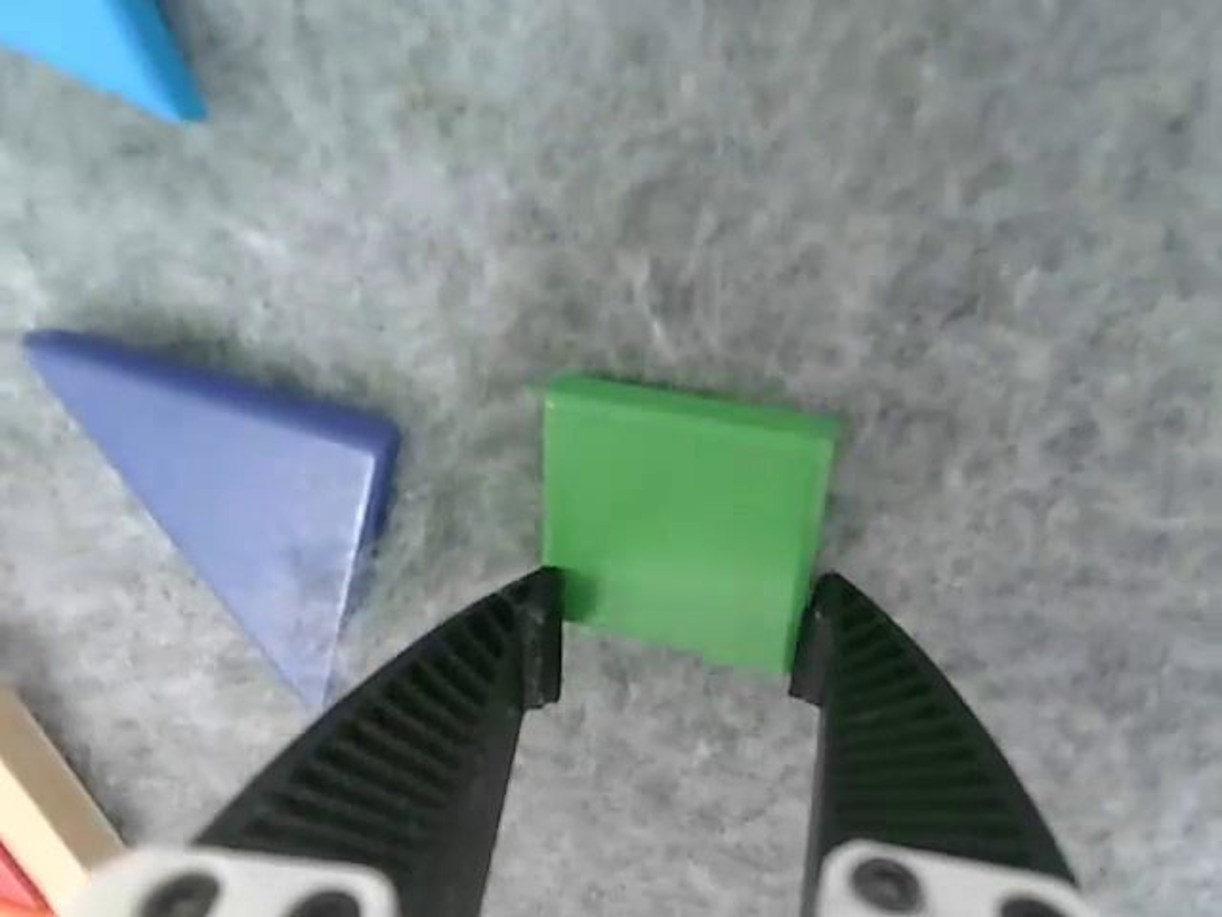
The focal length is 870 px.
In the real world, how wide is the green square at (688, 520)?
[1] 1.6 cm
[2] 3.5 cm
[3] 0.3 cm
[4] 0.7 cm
[2]
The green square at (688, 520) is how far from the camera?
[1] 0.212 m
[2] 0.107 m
[2]
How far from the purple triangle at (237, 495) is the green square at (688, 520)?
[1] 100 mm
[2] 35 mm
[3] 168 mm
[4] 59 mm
[4]
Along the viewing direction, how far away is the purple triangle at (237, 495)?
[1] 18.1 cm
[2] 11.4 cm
[2]
